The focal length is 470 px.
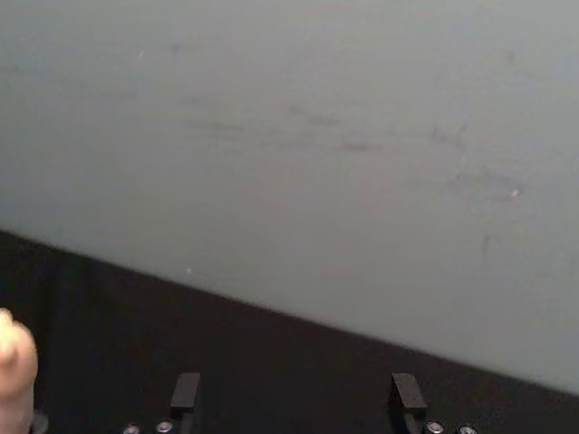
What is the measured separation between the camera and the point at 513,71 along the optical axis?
12.41 inches

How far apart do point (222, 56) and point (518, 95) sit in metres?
0.22

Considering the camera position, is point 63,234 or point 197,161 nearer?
point 197,161

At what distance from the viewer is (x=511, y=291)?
1.204ft

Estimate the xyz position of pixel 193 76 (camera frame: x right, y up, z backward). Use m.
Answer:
(-0.079, 0.115, -0.387)

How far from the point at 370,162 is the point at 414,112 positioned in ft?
0.16

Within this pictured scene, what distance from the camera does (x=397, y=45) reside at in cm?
33.2

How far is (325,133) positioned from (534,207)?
162 mm

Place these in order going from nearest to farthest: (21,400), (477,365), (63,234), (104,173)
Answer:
1. (21,400)
2. (477,365)
3. (104,173)
4. (63,234)

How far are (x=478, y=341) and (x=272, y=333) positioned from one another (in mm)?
172

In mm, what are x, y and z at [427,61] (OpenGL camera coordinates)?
(94, 107, -329)

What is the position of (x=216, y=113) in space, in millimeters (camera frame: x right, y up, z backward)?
(-60, 86, -392)

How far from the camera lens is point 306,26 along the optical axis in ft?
1.14

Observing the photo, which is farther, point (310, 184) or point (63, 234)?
point (63, 234)

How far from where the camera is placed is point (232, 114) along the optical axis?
388 mm

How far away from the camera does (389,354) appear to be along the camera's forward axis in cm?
38.3

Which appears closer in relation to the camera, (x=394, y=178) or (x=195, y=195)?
(x=394, y=178)

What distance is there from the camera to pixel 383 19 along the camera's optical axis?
0.33 m

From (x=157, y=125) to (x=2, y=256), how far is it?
215mm

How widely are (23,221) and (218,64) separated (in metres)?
0.30

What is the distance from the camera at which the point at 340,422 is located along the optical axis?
318 millimetres

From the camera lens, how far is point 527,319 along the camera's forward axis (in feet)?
1.22

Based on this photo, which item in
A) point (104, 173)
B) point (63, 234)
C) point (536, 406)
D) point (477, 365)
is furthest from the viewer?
point (63, 234)
